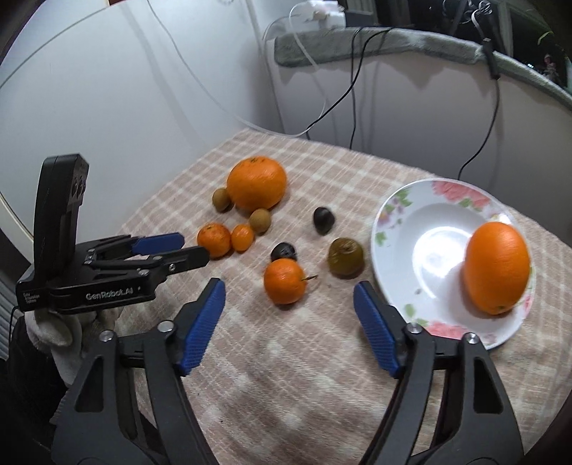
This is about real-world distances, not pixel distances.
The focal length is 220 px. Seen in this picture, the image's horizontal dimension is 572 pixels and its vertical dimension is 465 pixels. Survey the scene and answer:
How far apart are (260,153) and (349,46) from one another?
27.4cm

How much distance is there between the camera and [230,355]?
0.519ft

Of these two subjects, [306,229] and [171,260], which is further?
[306,229]

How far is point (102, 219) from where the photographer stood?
0.962 ft

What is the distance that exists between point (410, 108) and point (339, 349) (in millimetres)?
411

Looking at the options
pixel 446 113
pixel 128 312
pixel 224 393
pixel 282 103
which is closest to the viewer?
pixel 224 393

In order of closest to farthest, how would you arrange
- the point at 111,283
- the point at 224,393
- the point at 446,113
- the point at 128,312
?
1. the point at 111,283
2. the point at 224,393
3. the point at 128,312
4. the point at 446,113

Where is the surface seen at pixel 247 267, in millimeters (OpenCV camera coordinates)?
(-40, 42, 219)

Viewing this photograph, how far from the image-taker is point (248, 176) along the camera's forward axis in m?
0.237

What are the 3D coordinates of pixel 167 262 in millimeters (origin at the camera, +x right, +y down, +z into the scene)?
(-90, 27, 146)

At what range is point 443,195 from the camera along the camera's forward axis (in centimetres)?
19.3

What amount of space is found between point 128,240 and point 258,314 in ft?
0.488

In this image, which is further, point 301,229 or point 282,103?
point 282,103

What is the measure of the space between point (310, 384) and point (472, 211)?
230 mm

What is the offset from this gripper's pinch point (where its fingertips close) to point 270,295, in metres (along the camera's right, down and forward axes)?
(-0.015, 0.020, 0.042)

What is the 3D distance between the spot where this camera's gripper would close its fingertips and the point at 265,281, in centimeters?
4.9

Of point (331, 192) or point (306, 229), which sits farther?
point (331, 192)

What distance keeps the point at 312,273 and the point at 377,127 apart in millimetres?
365

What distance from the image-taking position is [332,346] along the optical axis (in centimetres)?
15.1

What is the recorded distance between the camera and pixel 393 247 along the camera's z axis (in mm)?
174

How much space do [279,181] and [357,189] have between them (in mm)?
97

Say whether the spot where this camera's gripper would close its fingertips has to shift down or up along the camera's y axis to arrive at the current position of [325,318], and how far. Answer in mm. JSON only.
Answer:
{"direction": "down", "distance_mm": 40}

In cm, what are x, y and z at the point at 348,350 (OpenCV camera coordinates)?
(4.6, 9.5, 14.5)

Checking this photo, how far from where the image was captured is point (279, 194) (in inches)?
9.96

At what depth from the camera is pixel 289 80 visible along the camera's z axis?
446mm

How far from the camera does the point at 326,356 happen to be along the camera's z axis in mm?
145

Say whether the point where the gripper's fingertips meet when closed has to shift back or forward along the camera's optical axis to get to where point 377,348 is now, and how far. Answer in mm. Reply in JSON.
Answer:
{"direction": "back", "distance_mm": 55}
